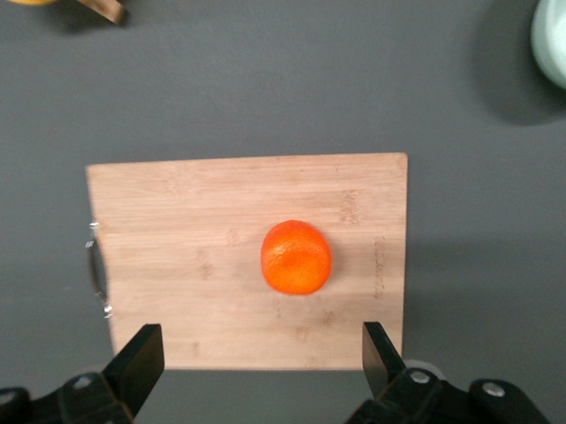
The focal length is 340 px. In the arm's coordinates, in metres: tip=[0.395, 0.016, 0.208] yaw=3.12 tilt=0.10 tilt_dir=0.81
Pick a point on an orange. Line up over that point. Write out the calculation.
Orange: pixel (295, 251)
Where the gripper would land: (285, 258)
Gap right in the picture ≈ 0.009 m
Gap up in the picture ≈ 0.007 m
Picture right, in the arm's axes = (cos(yaw), sin(yaw)) = (cos(3.12), sin(3.12)) = (-1.000, 0.022)
Picture up, in the arm's axes = (-sin(yaw), cos(yaw)) = (-0.022, -1.000)
Move = gap right × picture right + gap up × picture up = 0.009 × (-1.000, 0.022) + 0.007 × (-0.022, -1.000) = (-0.009, -0.007) m
Target = tip + move = (0.395, 0.016) + (-0.009, -0.007) = (0.386, 0.009) m
Distance to move = √((-0.009)² + (-0.007)²) = 0.011 m
Lined up already (within 0.02 m)? 0.011 < 0.02, so yes
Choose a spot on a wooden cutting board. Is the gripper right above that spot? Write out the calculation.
Wooden cutting board: pixel (183, 224)
Where the gripper would land: (285, 258)
Gap right in the picture ≈ -0.113 m
Gap up in the picture ≈ 0.022 m
Picture right, in the arm's axes = (cos(yaw), sin(yaw)) = (cos(3.12), sin(3.12)) = (-1.000, 0.022)
Picture up, in the arm's axes = (-sin(yaw), cos(yaw)) = (-0.022, -1.000)
Move = gap right × picture right + gap up × picture up = -0.113 × (-1.000, 0.022) + 0.022 × (-0.022, -1.000) = (0.113, -0.024) m
Target = tip + move = (0.395, 0.016) + (0.113, -0.024) = (0.508, -0.008) m
Distance to move = √(0.113² + (-0.024)²) = 0.116 m
Lined up (within 0.02 m)? 0.116 ≥ 0.02, so no
